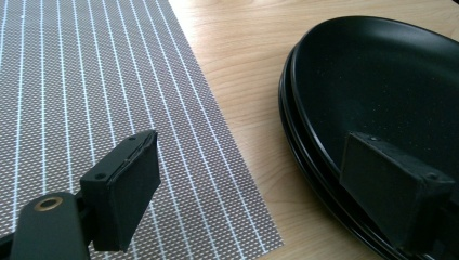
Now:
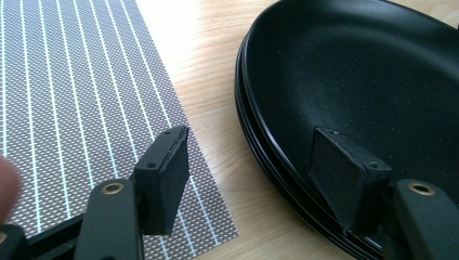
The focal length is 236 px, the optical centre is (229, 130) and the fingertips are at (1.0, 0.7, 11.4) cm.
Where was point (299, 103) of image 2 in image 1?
[340, 121]
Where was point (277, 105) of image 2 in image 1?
[322, 123]
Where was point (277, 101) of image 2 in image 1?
[321, 119]
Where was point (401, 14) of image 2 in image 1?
[430, 39]
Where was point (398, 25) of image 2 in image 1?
[427, 49]
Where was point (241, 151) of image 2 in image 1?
[283, 164]
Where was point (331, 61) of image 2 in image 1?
[366, 81]
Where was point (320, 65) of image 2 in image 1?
[356, 85]
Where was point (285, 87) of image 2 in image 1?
[326, 105]
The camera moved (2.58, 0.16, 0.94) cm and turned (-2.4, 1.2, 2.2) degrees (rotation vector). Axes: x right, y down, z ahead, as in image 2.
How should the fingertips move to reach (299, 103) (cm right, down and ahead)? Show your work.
Same point in image 1: (340, 121)
Lens distortion: small
With the camera's turn undone = (340, 121) rotated by (2.4, -1.2, -2.2) degrees = (334, 107)
Parallax in x = 334 - 299 = 35 px
Pixels from centre = 334 - 229 = 105 px
Depth = (focal length · move right - pixels from centre · move ahead) / parallax = (236 · 2.58 - 105 · 0.94) / 35 = (608.88 - 98.7) / 35 = 510.18 / 35 = 14.6 cm
Right of the camera = (x - centre x) · depth / focal length = (299 - 229) · 14.6 / 236 = 4.3 cm
Down from the camera = (y - centre y) · depth / focal length = (103 - 130) · 14.6 / 236 = -1.7 cm
From the fingertips = (right, down, depth) - fingertips = (4.3, -1.7, 14.6) - (1.0, 0.7, 11.4) = (3.3, -2.4, 3.2) cm
Between the fingers? no
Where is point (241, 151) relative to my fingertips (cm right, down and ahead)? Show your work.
Same point in image 1: (283, 164)
Lens distortion: small
With the camera's turn undone = (283, 164) rotated by (2.4, -1.2, -2.2) degrees = (279, 152)
Parallax in x = 279 - 241 = 38 px
Pixels from centre = 279 - 229 = 50 px
Depth = (focal length · move right - pixels from centre · move ahead) / parallax = (236 · 2.58 - 50 · 0.94) / 38 = (608.88 - 47) / 38 = 561.88 / 38 = 14.8 cm
Right of the camera = (x - centre x) · depth / focal length = (241 - 229) · 14.8 / 236 = 0.8 cm
Down from the camera = (y - centre y) · depth / focal length = (151 - 130) · 14.8 / 236 = 1.3 cm
From the fingertips = (right, down, depth) - fingertips = (0.8, 1.3, 14.8) - (1.0, 0.7, 11.4) = (-0.2, 0.6, 3.4) cm
Between the fingers? no
